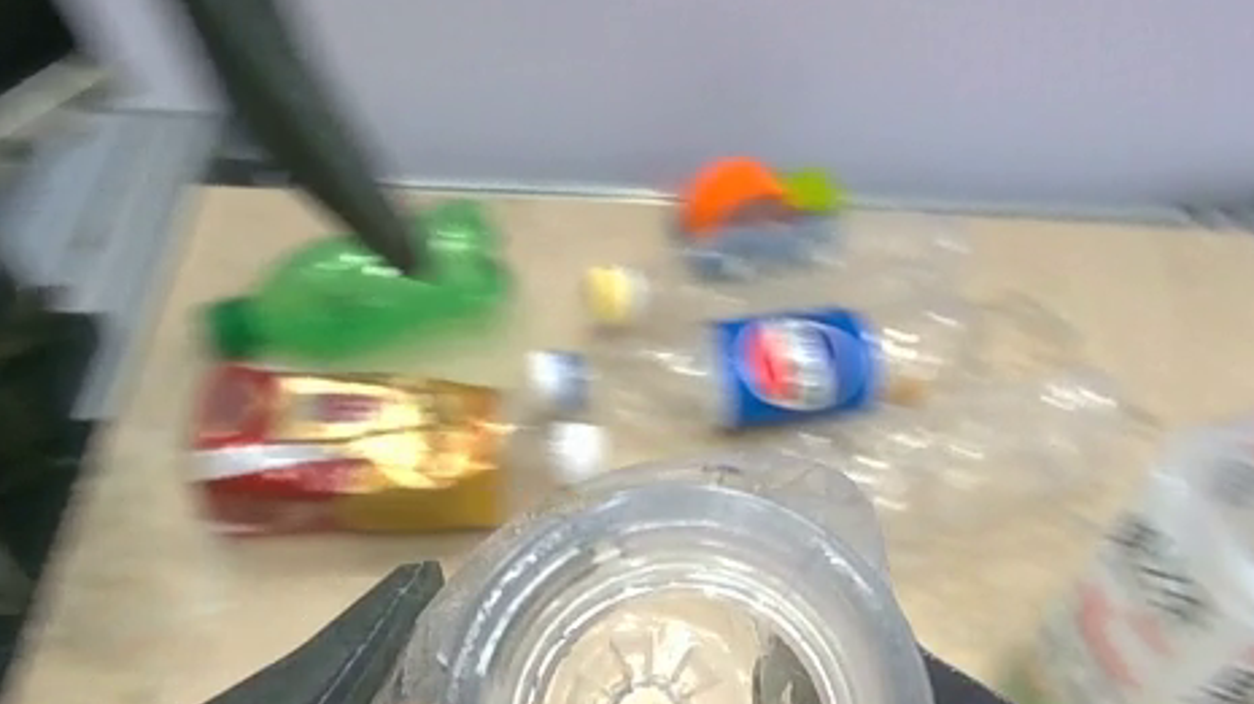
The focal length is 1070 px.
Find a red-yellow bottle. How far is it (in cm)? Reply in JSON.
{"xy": [354, 449], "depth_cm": 47.5}
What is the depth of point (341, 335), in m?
0.56
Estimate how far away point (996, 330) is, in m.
0.63
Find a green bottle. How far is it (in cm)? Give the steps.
Pixel: (354, 287)
Endpoints: (208, 341), (500, 255)
Span in the image = √((500 − 208)² + (341 − 255)²) = 304 px
Physical span ≈ 15.8 cm
Distance from the camera = focal length × physical span ÷ span in the image = 1070 × 15.8 ÷ 304 = 55.6 cm
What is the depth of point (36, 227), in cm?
61.3
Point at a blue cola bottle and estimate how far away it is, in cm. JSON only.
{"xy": [813, 368], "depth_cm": 52.8}
